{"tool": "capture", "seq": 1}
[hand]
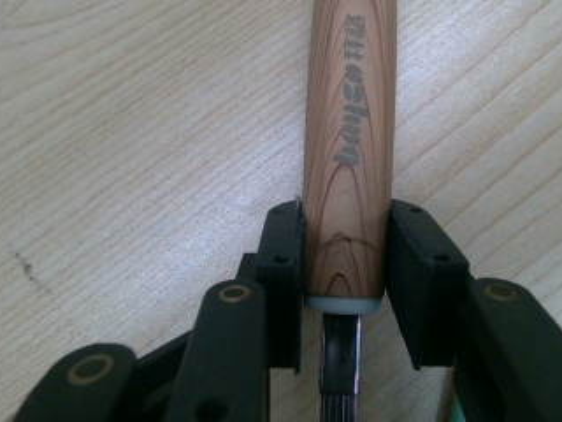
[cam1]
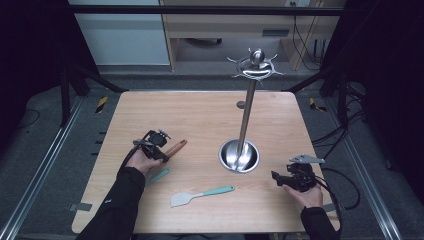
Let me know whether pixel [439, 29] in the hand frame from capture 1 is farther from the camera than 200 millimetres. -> no
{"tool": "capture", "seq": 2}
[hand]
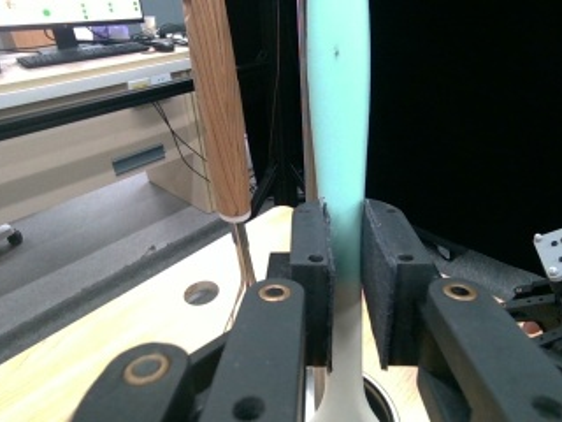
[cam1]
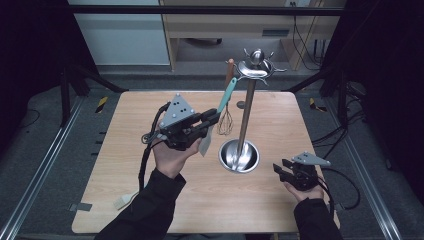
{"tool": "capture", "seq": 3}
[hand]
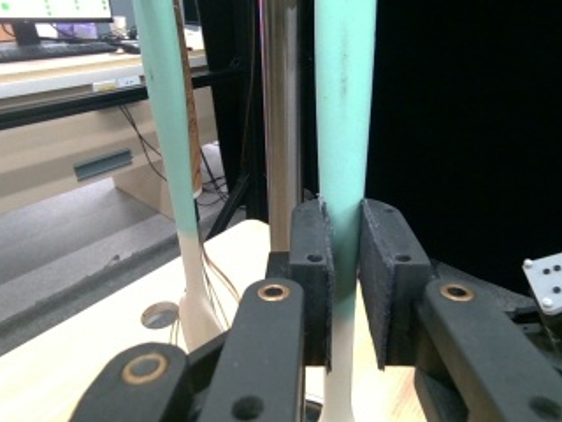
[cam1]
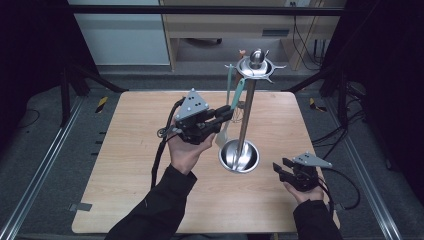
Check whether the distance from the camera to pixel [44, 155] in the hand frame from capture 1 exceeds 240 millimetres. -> no
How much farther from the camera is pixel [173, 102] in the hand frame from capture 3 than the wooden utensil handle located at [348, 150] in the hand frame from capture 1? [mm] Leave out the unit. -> 42
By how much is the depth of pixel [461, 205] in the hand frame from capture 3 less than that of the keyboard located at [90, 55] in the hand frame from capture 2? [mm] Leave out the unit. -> 292
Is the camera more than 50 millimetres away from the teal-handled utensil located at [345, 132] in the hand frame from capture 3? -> yes
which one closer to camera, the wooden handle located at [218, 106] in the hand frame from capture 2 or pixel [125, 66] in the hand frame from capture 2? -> wooden handle located at [218, 106] in the hand frame from capture 2
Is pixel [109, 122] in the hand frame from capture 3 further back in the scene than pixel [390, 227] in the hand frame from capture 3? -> yes
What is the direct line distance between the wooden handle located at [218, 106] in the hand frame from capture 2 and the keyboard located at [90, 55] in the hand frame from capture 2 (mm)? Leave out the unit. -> 1558
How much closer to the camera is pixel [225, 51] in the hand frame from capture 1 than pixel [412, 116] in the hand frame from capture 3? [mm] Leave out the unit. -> 1024
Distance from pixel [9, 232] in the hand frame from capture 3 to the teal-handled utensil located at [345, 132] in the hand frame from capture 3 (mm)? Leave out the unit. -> 2015
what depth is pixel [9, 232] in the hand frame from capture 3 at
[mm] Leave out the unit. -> 1717
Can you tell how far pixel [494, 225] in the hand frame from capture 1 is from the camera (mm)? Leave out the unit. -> 108
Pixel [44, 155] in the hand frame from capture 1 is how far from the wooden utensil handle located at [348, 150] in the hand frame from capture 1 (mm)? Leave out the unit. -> 95
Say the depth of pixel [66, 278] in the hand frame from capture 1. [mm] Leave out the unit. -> 120
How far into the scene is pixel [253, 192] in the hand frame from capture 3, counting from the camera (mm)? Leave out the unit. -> 1517
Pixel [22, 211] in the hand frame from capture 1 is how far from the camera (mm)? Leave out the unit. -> 122
